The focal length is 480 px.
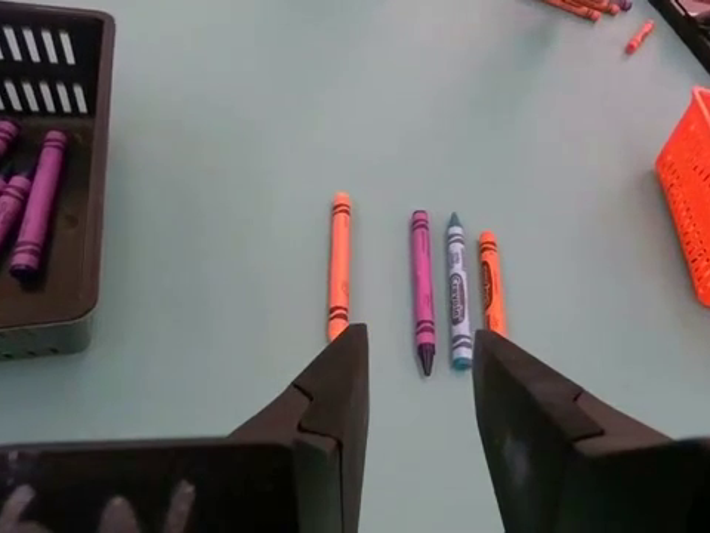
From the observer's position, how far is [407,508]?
178 millimetres

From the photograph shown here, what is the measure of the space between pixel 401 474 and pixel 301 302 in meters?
0.085

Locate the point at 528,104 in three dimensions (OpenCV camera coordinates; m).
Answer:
(0.130, -0.121, 0.351)

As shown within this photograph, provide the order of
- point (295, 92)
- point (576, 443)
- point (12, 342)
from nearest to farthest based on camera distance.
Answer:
1. point (576, 443)
2. point (12, 342)
3. point (295, 92)

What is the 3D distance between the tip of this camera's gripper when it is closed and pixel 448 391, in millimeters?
111

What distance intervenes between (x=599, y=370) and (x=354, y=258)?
135 millimetres

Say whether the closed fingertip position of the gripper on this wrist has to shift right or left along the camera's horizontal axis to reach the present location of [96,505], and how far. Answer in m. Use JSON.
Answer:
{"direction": "left", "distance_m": 0.037}

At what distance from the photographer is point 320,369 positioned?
0.083m

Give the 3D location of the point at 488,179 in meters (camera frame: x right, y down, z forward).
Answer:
(0.084, -0.054, 0.295)

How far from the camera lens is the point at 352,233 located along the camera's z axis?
250 mm

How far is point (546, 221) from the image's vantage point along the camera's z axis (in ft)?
0.939

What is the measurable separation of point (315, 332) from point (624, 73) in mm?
383

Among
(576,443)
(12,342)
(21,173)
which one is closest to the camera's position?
(576,443)

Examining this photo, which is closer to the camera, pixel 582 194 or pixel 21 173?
pixel 21 173

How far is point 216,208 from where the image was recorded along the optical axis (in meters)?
0.241

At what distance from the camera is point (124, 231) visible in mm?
224

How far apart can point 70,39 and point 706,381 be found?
354 mm

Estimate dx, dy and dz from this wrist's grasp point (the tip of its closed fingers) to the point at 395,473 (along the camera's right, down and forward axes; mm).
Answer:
(-1, 61, 77)

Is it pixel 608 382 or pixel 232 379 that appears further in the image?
pixel 608 382

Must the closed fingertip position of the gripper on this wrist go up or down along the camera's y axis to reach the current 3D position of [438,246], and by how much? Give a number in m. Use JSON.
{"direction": "up", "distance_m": 0.029}

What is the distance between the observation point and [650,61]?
0.438m

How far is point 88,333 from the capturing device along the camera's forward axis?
0.583 ft

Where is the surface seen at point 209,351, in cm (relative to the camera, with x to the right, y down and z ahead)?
(-5.9, 3.5, 19.9)

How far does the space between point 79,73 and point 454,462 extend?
245mm

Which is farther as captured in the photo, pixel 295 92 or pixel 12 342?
pixel 295 92

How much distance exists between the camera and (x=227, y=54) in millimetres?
308

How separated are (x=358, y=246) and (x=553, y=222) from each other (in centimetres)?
12.7
